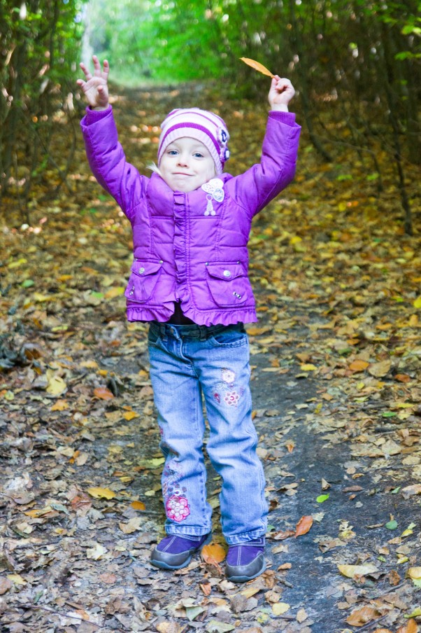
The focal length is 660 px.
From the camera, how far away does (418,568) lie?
2.61m

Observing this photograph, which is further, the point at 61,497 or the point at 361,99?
the point at 361,99

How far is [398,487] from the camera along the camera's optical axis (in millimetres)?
3156

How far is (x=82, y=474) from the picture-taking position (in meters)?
3.61

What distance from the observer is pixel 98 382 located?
4578mm

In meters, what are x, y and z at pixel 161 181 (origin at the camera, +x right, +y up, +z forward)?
(-0.21, 0.57, 2.80)

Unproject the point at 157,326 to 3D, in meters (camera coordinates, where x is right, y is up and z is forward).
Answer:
(-0.24, -0.04, 2.91)

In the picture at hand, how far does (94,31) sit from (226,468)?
1338 inches

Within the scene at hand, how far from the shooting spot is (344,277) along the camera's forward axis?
6.10 meters

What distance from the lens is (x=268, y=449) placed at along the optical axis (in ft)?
12.3

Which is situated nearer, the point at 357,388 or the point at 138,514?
the point at 138,514

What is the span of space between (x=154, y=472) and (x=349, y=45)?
725cm

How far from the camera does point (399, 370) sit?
4293 millimetres

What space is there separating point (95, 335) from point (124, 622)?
2.90 meters

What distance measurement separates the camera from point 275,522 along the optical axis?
3.20 metres

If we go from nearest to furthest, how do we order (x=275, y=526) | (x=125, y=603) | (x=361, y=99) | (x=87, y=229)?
(x=125, y=603)
(x=275, y=526)
(x=87, y=229)
(x=361, y=99)

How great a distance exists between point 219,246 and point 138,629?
156cm

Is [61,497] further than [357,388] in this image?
No

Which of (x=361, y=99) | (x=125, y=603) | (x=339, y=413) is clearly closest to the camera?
(x=125, y=603)

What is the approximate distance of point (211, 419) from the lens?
290 cm

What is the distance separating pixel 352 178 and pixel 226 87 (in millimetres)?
8208

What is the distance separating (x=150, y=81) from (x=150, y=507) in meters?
20.5

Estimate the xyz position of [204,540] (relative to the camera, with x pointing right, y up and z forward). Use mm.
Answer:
(-28, -1056, 3115)
